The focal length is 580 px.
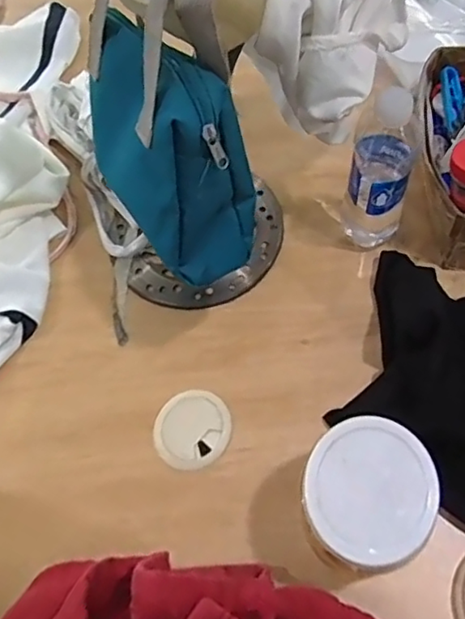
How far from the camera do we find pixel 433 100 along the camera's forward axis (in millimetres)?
601

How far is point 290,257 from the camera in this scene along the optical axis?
63.2 centimetres

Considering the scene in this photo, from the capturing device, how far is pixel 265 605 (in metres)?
0.419

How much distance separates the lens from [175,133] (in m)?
0.370

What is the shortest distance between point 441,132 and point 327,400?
1.045ft

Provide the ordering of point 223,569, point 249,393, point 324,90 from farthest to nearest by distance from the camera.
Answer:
point 249,393
point 223,569
point 324,90

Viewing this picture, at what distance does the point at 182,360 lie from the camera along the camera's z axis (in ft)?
1.945

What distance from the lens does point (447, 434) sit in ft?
1.742

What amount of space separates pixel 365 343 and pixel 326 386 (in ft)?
0.193

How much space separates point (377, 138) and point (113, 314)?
317 mm

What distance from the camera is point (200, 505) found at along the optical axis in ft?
1.797

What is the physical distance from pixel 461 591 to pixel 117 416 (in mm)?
325

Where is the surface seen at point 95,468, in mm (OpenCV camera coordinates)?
(-113, 129, 564)

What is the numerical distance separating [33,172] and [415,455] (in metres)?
0.467

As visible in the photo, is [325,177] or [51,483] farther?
[325,177]

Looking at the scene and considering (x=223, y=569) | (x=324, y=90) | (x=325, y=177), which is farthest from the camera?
(x=325, y=177)

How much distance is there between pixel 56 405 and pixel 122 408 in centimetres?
5.9

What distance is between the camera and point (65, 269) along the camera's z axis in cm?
65.0

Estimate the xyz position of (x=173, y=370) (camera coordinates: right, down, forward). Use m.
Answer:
(-0.052, 0.052, 0.591)

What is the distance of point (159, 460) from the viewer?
0.563 metres

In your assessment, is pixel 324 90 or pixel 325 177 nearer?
pixel 324 90

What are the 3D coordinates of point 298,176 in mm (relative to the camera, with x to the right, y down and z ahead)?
(77, -156, 660)
